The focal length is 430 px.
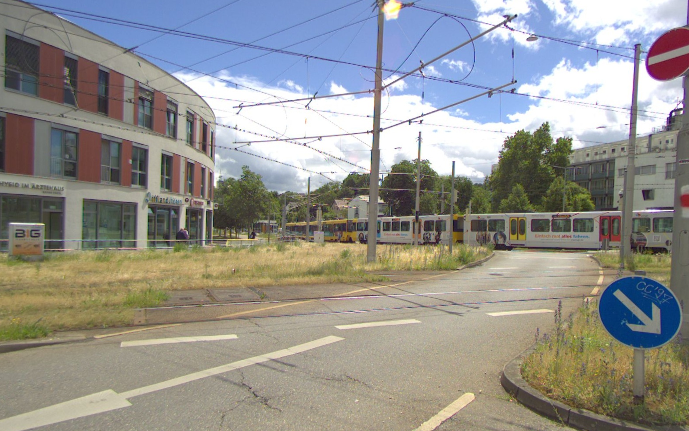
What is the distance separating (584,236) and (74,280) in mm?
38628

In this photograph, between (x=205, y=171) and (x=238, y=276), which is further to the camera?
(x=205, y=171)

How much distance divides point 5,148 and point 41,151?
1.70m

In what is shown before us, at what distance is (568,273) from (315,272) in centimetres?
856

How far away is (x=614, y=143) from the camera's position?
267 feet

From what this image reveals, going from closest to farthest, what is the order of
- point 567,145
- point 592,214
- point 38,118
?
1. point 38,118
2. point 592,214
3. point 567,145

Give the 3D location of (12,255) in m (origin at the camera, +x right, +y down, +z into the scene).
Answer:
(-12.55, 1.46, 15.87)

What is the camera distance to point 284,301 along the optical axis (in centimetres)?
840

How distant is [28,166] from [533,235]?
127 feet

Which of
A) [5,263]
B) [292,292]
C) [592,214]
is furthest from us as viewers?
[592,214]

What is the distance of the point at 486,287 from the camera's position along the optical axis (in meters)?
11.0

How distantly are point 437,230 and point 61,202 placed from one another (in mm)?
34278

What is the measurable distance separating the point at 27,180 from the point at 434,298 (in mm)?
22968

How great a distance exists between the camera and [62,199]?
2399 centimetres

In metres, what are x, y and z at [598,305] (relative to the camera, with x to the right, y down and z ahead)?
(2.28, 0.78, 3.95)

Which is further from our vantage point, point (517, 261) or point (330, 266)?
point (517, 261)

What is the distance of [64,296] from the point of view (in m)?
8.30

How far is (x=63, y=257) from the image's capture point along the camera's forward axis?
16595mm

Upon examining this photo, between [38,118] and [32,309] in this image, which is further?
[38,118]

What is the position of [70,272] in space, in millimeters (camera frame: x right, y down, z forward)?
(-7733, 1538, 11887)

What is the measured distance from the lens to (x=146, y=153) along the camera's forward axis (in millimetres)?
30158

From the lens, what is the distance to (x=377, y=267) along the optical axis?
15170 millimetres

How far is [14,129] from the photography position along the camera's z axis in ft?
71.1
